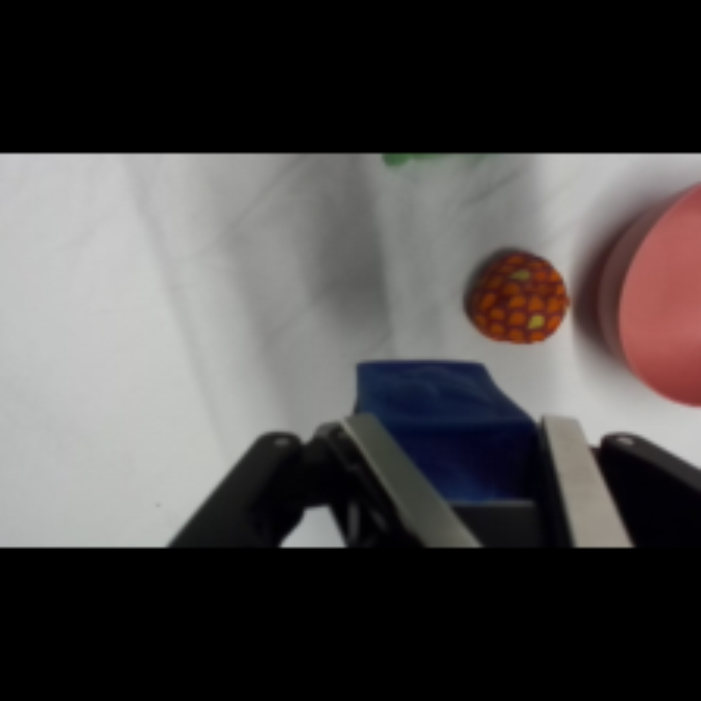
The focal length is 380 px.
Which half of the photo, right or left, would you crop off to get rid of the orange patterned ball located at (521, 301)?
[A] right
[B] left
A
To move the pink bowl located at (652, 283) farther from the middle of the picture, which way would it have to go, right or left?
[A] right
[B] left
A
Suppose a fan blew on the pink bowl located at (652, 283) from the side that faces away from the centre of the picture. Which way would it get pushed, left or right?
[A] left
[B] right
A
